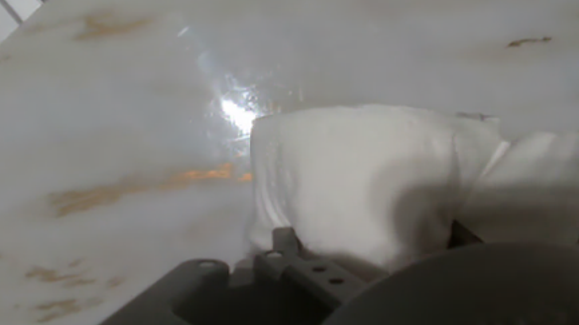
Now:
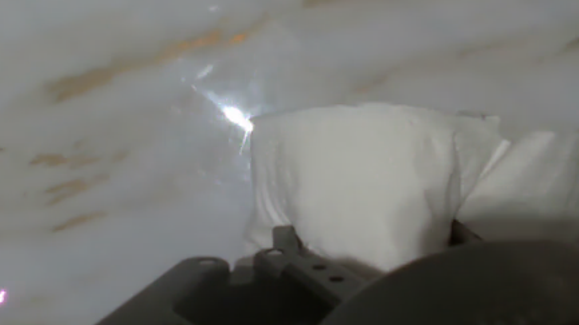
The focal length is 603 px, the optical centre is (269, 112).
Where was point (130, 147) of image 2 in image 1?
[128, 273]
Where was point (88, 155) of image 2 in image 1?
[85, 275]
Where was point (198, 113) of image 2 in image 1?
[201, 247]
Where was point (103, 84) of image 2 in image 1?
[109, 203]
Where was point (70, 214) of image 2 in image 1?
out of view
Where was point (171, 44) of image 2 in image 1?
[183, 172]
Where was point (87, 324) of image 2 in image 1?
out of view
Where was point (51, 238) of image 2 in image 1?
out of view
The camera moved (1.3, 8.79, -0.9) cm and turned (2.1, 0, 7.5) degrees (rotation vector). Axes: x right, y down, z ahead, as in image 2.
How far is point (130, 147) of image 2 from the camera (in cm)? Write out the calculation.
Match in image 1: (128, 273)
Lens distortion: small
With the camera's turn undone = (128, 273) rotated by (-2.1, 0, -7.5) degrees = (150, 314)
Disparity in y = 314 − 147 = 167 px
Pixels from centre = 314 − 112 = 202 px
Depth = (focal length × move down − pixels from centre × move ahead) / disparity = (603 × 8.79 − 202 × (-0.9)) / 167 = (5300.37 − (-181.8)) / 167 = 5482.17 / 167 = 32.8 cm
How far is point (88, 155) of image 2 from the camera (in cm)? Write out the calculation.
Match in image 1: (85, 275)
Lens distortion: small
With the camera's turn undone = (85, 275) rotated by (-2.1, 0, -7.5) degrees = (107, 322)
Disparity in y = 322 − 155 = 167 px
Pixels from centre = 322 − 112 = 210 px
Depth = (focal length × move down − pixels from centre × move ahead) / disparity = (603 × 8.79 − 210 × (-0.9)) / 167 = (5300.37 − (-189)) / 167 = 5489.37 / 167 = 32.9 cm
